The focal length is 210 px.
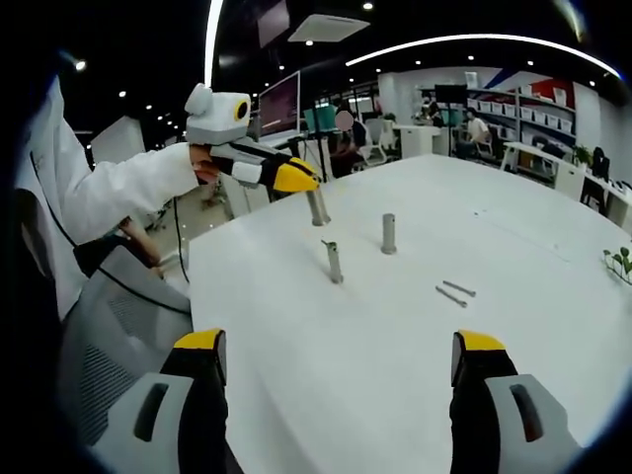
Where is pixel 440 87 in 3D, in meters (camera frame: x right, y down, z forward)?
(2.059, -2.852, 2.676)

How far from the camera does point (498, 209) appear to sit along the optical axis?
40.3 centimetres

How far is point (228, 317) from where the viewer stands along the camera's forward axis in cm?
26.5

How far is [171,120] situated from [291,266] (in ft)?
19.235

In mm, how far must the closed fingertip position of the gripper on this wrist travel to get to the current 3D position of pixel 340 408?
98

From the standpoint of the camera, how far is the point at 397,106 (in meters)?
4.621

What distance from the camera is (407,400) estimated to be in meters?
0.144

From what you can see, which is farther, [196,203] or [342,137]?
[196,203]

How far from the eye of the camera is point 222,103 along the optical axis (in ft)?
0.565

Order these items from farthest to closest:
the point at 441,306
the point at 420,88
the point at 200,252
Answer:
1. the point at 420,88
2. the point at 200,252
3. the point at 441,306

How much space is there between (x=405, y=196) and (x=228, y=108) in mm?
472

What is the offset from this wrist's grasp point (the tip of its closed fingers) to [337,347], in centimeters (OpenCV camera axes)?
(0.4, 5.5, 8.5)

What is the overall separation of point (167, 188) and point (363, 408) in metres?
0.342

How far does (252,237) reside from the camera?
457mm

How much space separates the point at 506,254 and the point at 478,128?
175.52 inches

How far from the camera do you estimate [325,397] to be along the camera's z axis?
0.530 ft

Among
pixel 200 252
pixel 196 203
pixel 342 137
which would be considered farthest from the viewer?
pixel 196 203

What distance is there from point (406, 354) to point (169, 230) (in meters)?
3.693

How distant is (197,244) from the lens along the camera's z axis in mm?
483

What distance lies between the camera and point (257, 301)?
28.7 centimetres

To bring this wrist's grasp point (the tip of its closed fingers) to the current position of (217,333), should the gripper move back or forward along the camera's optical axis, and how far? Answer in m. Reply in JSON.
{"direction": "back", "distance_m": 0.038}

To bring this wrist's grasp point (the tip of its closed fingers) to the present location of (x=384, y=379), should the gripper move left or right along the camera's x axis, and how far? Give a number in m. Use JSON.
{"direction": "right", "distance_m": 0.050}

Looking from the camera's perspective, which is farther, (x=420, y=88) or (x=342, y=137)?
(x=420, y=88)

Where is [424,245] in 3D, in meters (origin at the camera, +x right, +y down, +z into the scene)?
(0.165, 0.007, 0.340)

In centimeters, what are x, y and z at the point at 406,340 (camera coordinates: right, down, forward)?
(8.5, 10.9, 20.2)

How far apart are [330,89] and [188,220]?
2.949 metres

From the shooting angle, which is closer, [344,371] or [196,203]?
[344,371]
